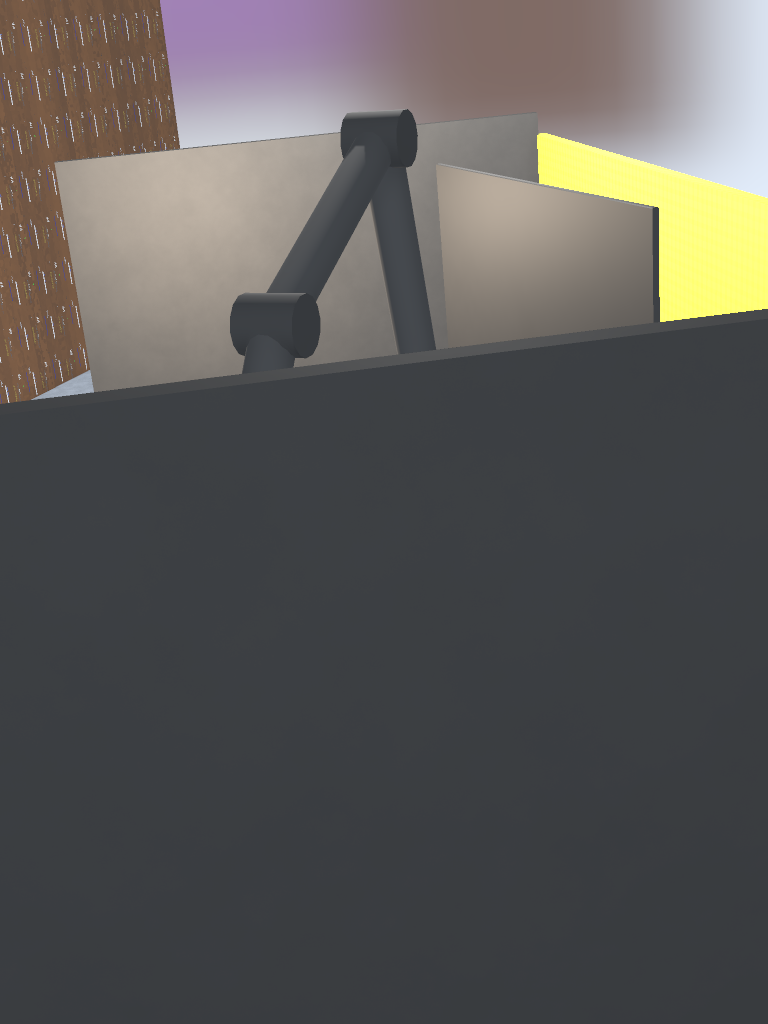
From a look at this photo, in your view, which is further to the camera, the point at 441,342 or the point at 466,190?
the point at 441,342

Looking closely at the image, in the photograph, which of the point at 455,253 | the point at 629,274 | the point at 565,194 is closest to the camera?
the point at 629,274

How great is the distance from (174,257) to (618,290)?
1.066 m

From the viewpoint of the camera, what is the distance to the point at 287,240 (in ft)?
7.562

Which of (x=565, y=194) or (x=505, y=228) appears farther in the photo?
(x=505, y=228)

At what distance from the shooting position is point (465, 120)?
2281 millimetres

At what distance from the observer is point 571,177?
7.026 ft

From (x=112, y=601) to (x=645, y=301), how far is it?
0.890m

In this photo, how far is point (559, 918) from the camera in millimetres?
772

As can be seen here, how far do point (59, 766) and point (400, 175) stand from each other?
905 mm

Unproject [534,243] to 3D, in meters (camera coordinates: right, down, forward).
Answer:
(0.186, -0.332, 1.614)

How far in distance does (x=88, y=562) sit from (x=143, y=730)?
9.9 centimetres

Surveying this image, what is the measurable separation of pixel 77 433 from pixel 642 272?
2.954ft

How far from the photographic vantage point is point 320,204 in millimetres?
1317

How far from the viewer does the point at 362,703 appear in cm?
70.0

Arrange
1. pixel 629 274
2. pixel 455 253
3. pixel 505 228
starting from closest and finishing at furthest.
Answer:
pixel 629 274 < pixel 505 228 < pixel 455 253

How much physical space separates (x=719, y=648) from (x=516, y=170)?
1.743 meters

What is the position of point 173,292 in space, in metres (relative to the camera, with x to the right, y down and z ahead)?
(-0.372, -0.388, 2.305)

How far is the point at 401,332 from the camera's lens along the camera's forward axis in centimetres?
151.6

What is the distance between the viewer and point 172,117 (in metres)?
6.076

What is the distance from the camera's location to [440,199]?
1.865m

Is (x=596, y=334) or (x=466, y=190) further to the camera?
(x=466, y=190)

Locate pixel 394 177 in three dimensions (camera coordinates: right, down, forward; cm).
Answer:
(1.1, -36.2, 141.3)
